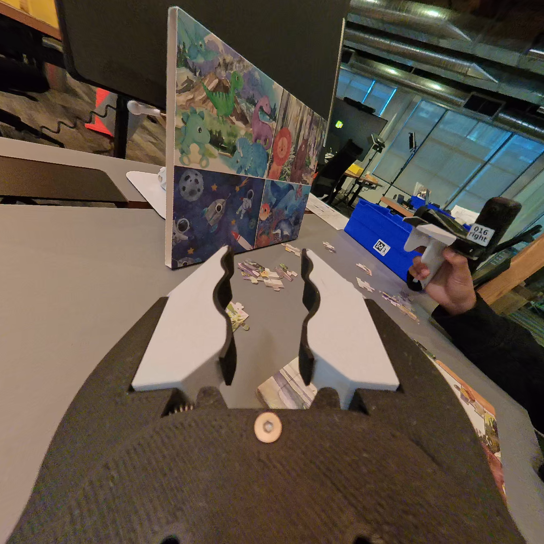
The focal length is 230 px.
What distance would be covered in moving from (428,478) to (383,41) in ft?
20.575

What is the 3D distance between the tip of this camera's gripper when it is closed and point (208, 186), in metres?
0.151

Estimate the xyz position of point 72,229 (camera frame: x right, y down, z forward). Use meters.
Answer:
(-0.214, -0.046, 0.245)

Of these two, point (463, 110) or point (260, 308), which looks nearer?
point (260, 308)

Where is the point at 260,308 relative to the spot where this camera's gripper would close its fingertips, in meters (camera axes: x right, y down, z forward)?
(-0.014, 0.059, 0.123)

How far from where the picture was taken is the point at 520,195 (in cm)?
464.7

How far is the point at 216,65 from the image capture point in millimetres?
212

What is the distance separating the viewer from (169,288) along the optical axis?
0.790 ft

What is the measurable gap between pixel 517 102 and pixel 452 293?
626.1cm

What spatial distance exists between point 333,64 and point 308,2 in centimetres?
12.6

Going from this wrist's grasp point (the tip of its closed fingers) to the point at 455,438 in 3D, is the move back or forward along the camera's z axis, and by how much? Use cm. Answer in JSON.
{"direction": "back", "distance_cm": 10.1}

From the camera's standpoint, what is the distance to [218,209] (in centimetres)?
28.2

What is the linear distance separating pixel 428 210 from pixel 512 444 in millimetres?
1606

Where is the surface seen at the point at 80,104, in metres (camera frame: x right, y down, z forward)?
(-2.270, -1.985, 2.699)

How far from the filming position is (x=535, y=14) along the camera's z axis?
2.758 meters

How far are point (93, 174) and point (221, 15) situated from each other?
10.62 inches

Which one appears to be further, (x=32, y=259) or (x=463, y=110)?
(x=463, y=110)

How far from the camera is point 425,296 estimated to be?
572 millimetres

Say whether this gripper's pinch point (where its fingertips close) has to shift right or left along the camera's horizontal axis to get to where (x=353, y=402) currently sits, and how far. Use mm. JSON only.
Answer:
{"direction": "right", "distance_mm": 23}

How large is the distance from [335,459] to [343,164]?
8.592 feet

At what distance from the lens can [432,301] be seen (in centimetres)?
56.9

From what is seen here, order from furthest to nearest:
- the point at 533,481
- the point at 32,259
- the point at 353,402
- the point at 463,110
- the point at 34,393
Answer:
the point at 463,110
the point at 533,481
the point at 32,259
the point at 34,393
the point at 353,402

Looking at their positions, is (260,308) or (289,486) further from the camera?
(260,308)

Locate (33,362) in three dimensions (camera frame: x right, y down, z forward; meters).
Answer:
(-0.153, 0.058, 0.146)

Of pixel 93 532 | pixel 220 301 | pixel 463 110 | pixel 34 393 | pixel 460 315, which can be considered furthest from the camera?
pixel 463 110

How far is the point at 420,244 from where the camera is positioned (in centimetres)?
41.8

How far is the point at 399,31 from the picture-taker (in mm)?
3785
